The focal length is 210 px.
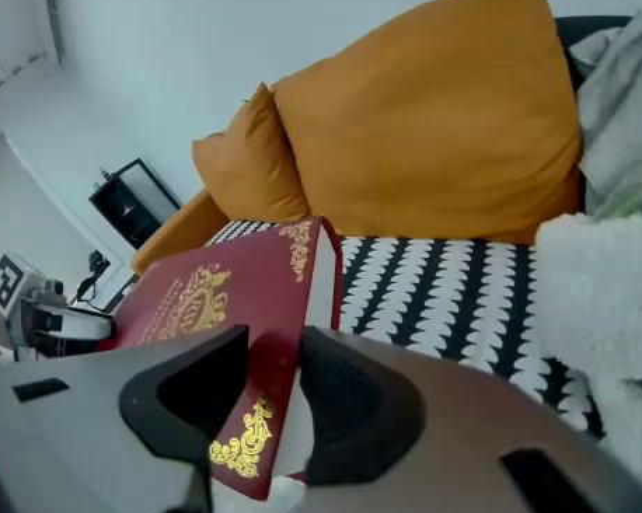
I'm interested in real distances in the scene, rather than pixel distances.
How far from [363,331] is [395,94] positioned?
341 millimetres

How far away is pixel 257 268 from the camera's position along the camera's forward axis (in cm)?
13.4

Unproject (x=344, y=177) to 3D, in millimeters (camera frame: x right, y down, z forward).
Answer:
(45, -141, 369)

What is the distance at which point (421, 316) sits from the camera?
29.2 centimetres

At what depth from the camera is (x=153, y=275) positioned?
18.4cm

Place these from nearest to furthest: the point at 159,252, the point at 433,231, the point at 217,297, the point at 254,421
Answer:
the point at 254,421 → the point at 217,297 → the point at 433,231 → the point at 159,252

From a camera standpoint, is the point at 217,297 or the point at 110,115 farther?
the point at 110,115

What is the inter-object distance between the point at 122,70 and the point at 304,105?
1.390 metres

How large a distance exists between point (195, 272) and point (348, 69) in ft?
1.185

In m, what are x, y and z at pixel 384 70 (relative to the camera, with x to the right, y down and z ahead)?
(0.103, -0.254, 0.233)

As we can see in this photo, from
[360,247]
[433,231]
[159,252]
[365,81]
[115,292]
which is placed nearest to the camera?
[365,81]

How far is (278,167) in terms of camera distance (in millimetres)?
457

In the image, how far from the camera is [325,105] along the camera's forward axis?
31.0cm

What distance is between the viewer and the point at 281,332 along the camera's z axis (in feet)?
0.366

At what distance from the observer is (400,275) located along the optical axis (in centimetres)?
35.7

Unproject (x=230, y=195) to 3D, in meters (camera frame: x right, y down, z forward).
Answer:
(-0.281, -0.189, 0.603)

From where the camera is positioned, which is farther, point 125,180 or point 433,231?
point 125,180

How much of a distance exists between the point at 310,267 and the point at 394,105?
0.896ft

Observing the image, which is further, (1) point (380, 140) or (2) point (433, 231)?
(2) point (433, 231)

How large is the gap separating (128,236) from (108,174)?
675 mm

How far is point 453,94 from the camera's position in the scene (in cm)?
21.1

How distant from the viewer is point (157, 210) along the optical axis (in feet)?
5.999

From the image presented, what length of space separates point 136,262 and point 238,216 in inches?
18.21
